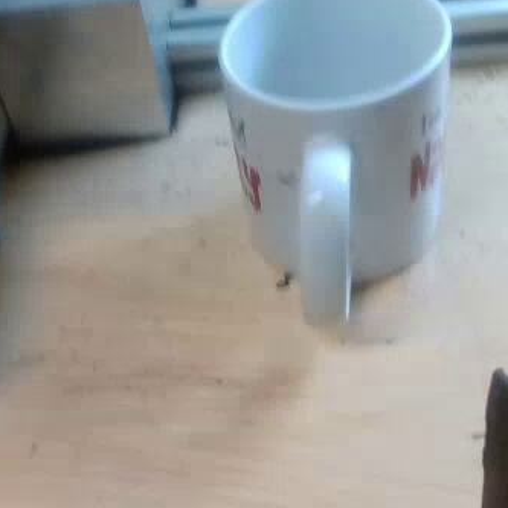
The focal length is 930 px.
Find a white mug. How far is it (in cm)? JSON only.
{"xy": [334, 61], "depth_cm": 38.0}
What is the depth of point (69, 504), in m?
0.334
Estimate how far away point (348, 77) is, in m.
0.384
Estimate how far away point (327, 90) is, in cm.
39.0
